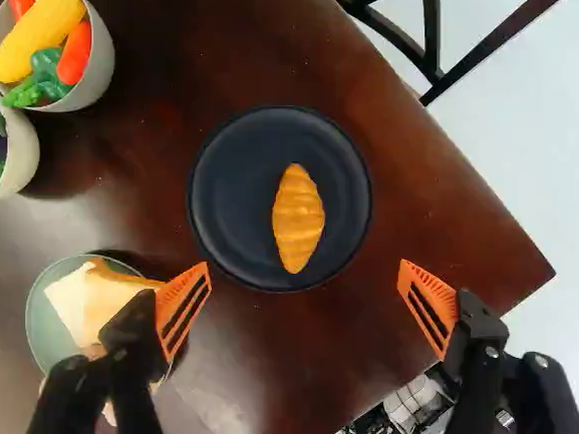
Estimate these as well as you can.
Relative to the camera, pixel (176, 16) sits at a depth of 0.35 m.
The estimated depth of pixel (74, 347) from the camera is 0.40 m.
When pixel (523, 361) and pixel (239, 387) are compared by distance to the camera, the closer is pixel (523, 361).
